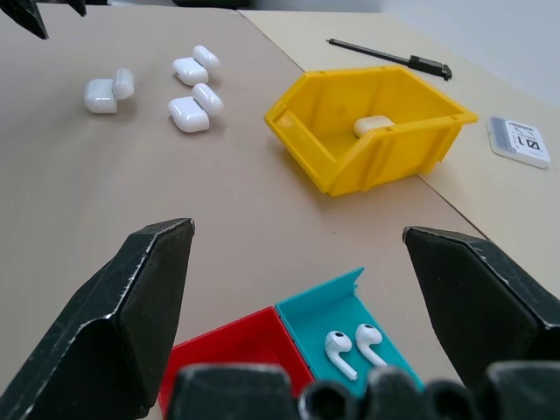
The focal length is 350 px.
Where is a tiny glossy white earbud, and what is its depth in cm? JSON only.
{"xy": [103, 92], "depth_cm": 34.6}
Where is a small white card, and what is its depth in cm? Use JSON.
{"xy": [526, 139], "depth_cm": 44.5}
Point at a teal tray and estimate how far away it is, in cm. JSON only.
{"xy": [329, 306], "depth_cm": 23.3}
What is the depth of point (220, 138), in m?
0.36
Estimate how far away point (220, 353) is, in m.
0.20
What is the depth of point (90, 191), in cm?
27.7
